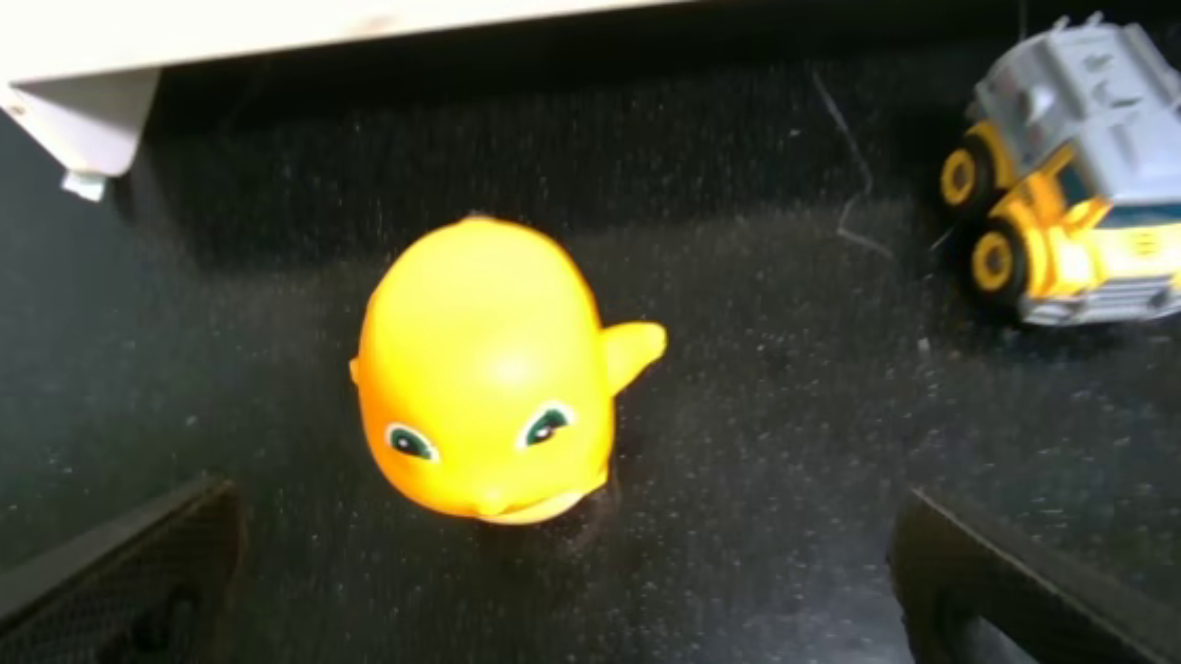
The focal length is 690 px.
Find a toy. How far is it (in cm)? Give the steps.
Location: (1080, 165)
Edge pixels: (1077, 26), (1077, 323)
Size in pixels = 323 − 26 = 297 px
Real size ≈ 11.0 cm
Distance = focal length × real size ÷ size in pixels = 690 × 11.0 ÷ 297 = 25.6 cm
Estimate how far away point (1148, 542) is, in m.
0.23
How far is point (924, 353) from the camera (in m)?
0.27
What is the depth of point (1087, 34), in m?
0.25
